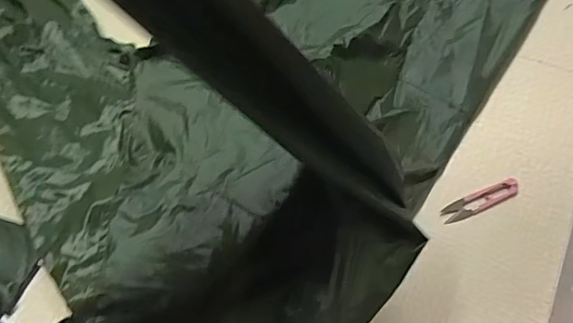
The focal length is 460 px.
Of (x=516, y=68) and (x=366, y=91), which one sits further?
(x=516, y=68)

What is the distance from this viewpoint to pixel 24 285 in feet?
1.719

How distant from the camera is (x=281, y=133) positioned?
0.926 feet

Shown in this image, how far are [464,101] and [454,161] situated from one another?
0.090m

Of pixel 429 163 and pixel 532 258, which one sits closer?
pixel 532 258

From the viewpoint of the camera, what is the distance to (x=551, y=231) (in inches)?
20.61

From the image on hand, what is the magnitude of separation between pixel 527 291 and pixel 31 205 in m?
0.571

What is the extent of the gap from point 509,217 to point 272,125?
0.388 m

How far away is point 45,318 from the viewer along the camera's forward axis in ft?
1.641

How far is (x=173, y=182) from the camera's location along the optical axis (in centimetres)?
57.4

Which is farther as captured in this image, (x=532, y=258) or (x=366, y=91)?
(x=366, y=91)

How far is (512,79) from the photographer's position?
0.665 meters

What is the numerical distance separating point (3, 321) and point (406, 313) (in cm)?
43.6

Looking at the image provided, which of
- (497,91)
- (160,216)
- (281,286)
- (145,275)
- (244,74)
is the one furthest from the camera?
(497,91)

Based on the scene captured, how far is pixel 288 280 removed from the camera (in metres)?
0.457

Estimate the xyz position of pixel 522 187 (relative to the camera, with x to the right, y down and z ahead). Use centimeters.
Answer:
(29.3, 3.2, 55.8)

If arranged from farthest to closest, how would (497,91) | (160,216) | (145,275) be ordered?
(497,91) → (160,216) → (145,275)

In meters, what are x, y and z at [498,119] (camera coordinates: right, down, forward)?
(0.291, -0.057, 0.623)

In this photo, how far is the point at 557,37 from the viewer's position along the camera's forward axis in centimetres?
69.4

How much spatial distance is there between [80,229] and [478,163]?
487mm

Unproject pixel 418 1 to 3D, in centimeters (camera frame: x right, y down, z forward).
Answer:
(21.2, -25.7, 74.1)

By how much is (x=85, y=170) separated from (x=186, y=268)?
0.653 feet

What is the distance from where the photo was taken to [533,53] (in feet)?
2.261
